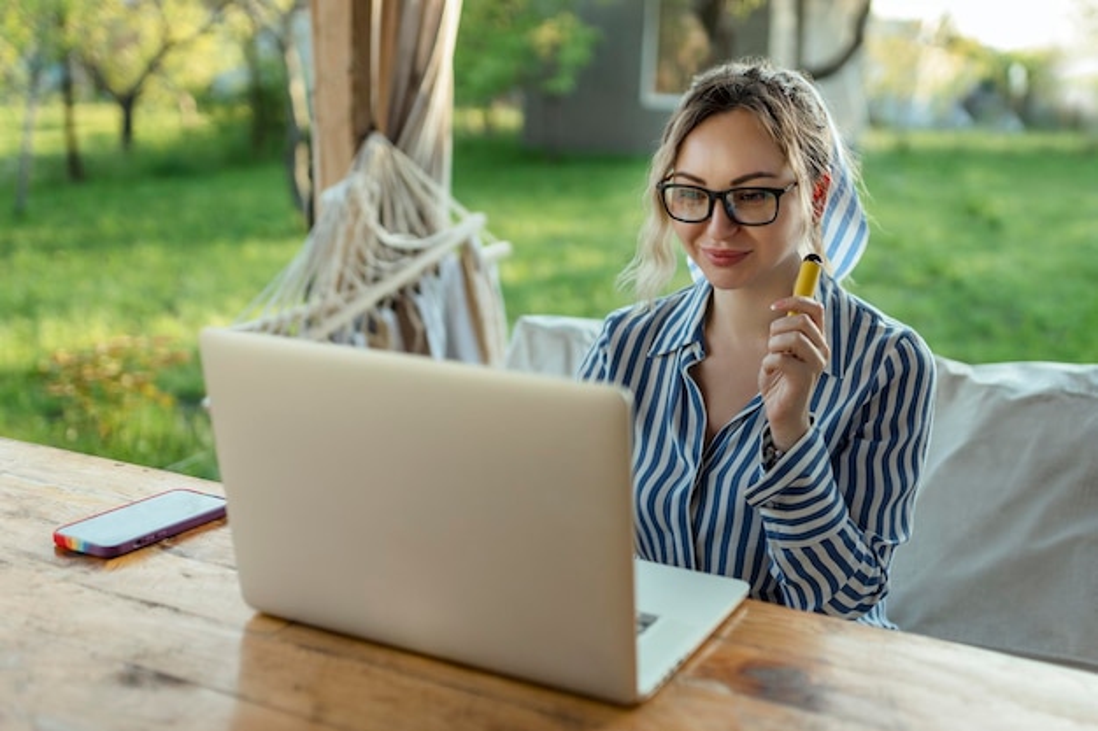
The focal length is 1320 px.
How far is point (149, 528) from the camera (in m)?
1.578
